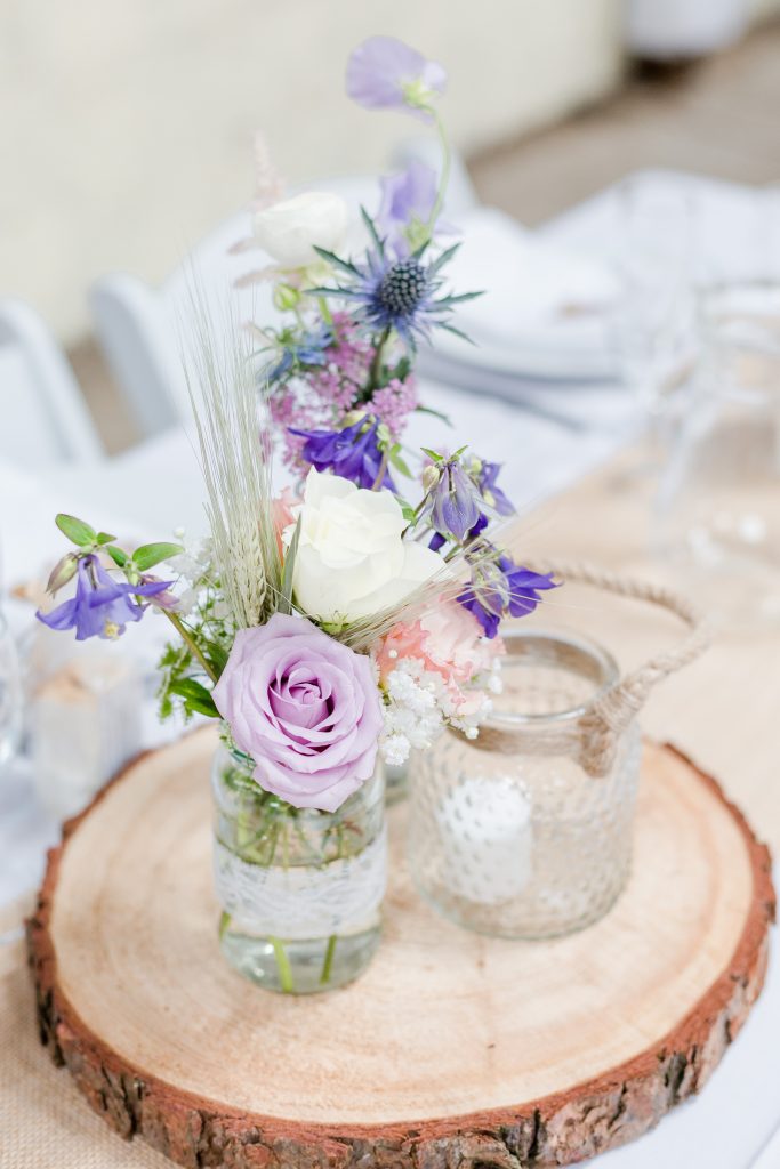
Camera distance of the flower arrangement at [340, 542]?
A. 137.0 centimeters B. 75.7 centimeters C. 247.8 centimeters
B
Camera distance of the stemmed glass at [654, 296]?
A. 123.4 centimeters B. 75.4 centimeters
A
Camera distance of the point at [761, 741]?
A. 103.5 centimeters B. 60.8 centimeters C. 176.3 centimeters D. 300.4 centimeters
A
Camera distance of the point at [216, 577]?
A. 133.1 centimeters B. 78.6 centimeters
B
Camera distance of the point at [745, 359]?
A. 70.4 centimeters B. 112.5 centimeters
B
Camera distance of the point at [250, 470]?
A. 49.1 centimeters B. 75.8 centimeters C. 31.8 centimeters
B
